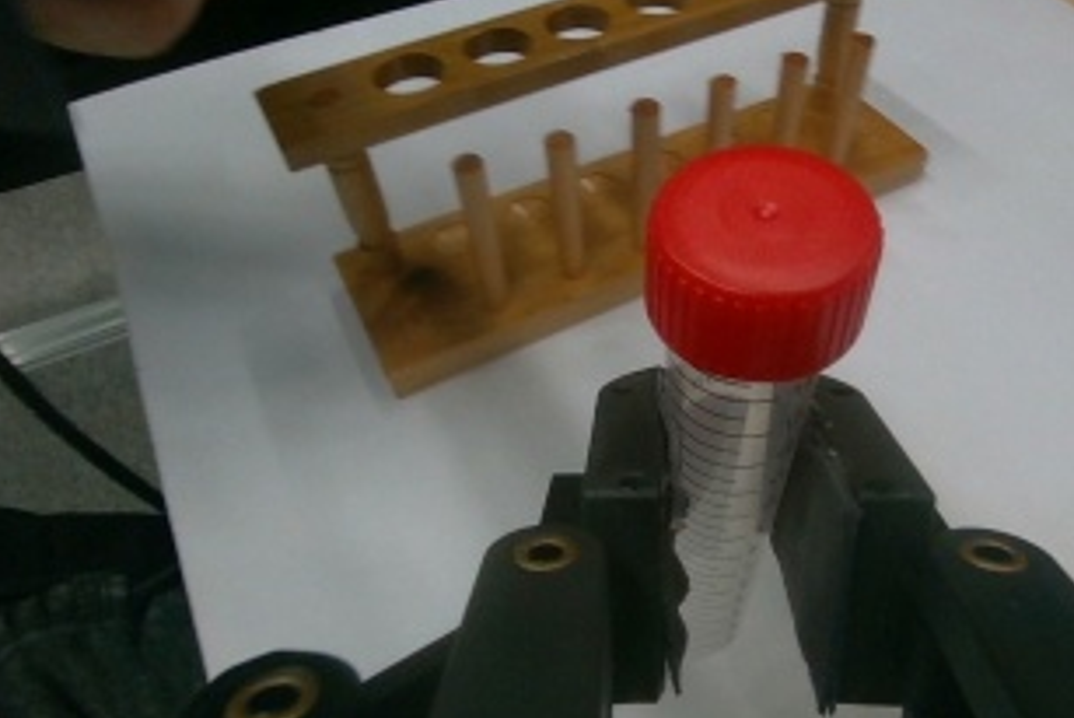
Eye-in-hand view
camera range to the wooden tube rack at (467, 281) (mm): 279
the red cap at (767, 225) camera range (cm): 6
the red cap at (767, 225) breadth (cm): 2
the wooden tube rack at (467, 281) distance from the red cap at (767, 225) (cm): 23
